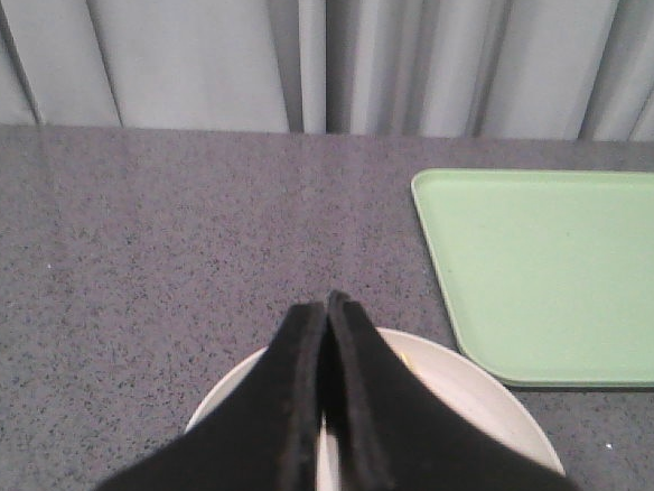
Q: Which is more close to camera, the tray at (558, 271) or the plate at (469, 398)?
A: the plate
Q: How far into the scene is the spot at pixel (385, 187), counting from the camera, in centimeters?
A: about 55.1 cm
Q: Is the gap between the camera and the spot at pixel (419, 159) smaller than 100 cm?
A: yes
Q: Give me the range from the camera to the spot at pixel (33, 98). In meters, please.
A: about 0.613 m
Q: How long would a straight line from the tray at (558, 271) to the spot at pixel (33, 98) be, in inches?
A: about 22.6 in
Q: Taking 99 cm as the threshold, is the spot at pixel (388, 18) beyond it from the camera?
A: no
